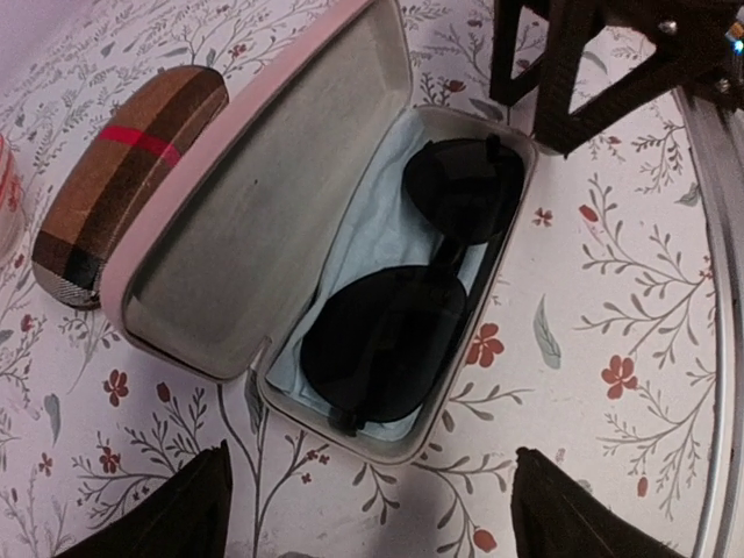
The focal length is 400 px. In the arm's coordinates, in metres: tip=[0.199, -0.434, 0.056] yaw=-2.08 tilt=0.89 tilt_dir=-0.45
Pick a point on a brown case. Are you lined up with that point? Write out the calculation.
Brown case: at (148, 134)
Spot straight below the gripper: (379, 466)
Gap right in the image ~ -0.116 m
Gap up in the image ~ 0.147 m
Image right, in the arm's axes = (cos(yaw), sin(yaw)) = (cos(-2.08), sin(-2.08)) = (-0.487, -0.873)
Image up, in the arm's axes = (-sin(yaw), cos(yaw)) = (0.873, -0.487)
Move = gap right * image right + gap up * image up = -0.116 * (-0.487, -0.873) + 0.147 * (0.873, -0.487) = (0.185, 0.030) m
Goal = tip + move = (0.199, -0.434) + (0.185, 0.030) = (0.384, -0.404) m
Length of the move = sqrt(0.185**2 + 0.030**2) = 0.187 m
Lined up (within 0.02 m)? 0.187 >= 0.02, so no
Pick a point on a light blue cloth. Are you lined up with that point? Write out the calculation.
Light blue cloth: at (384, 233)
Spot straight below the gripper: (379, 466)
Gap right in the image ~ 0.003 m
Gap up in the image ~ 0.095 m
Image right, in the arm's axes = (cos(yaw), sin(yaw)) = (cos(-2.08), sin(-2.08)) = (-0.487, -0.873)
Image up, in the arm's axes = (-sin(yaw), cos(yaw)) = (0.873, -0.487)
Move = gap right * image right + gap up * image up = 0.003 * (-0.487, -0.873) + 0.095 * (0.873, -0.487) = (0.081, -0.049) m
Goal = tip + move = (0.199, -0.434) + (0.081, -0.049) = (0.280, -0.483) m
Length of the move = sqrt(0.081**2 + (-0.049)**2) = 0.095 m
Lined up (within 0.02 m)? 0.095 >= 0.02, so no
